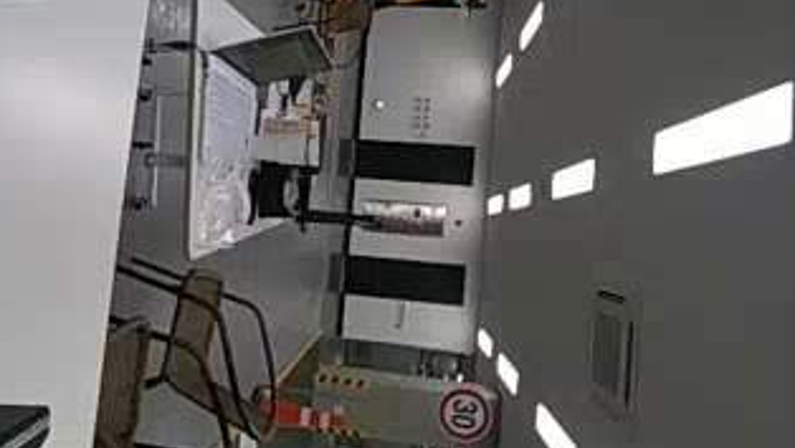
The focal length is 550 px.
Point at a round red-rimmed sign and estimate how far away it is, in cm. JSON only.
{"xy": [467, 413], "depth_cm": 453.1}
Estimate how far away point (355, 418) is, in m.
7.67
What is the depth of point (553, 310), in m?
5.40
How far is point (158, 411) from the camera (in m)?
3.03
